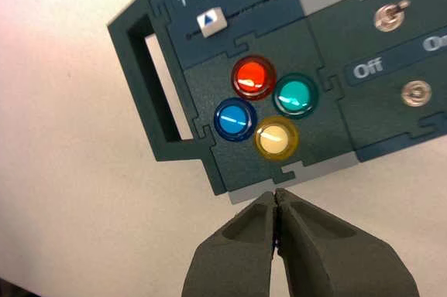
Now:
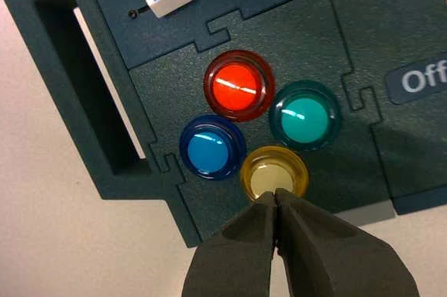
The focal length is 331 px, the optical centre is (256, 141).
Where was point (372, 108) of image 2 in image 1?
[337, 89]
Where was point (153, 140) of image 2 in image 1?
[195, 116]
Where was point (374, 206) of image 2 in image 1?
[343, 156]
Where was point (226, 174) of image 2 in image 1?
[244, 137]
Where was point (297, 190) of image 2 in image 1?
[291, 146]
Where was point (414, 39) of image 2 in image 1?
[359, 45]
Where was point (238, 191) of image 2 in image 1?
[253, 148]
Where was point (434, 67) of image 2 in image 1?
[373, 62]
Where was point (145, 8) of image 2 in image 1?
[197, 32]
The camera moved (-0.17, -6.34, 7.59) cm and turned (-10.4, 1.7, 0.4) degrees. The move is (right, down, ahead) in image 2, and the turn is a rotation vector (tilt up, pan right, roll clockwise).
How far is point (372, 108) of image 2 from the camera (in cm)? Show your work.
Same point in image 1: (337, 89)
Lens distortion: small
With the camera's turn undone = (337, 89) rotated by (10.4, -1.7, -0.4) degrees = (330, 25)
Shift in y = 25 - 108 = -83 px
Pixels from centre = 25 - 141 = -116 px
Depth = (focal length × move down - pixels from centre × move ahead) / shift = (331 × (-6.34) - (-116) × 7.59) / (-83) = (-2098.54 - (-880.44)) / (-83) = -1218.1 / (-83) = 14.7 cm
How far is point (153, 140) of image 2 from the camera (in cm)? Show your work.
Same point in image 1: (195, 116)
Lens distortion: small
With the camera's turn undone = (195, 116) rotated by (10.4, -1.7, -0.4) degrees = (182, 54)
Shift in y = 54 - 140 = -86 px
Pixels from centre = 54 - 141 = -87 px
Depth = (focal length × move down - pixels from centre × move ahead) / shift = (331 × (-6.34) - (-87) × 7.59) / (-86) = (-2098.54 - (-660.33)) / (-86) = -1438.21 / (-86) = 16.7 cm
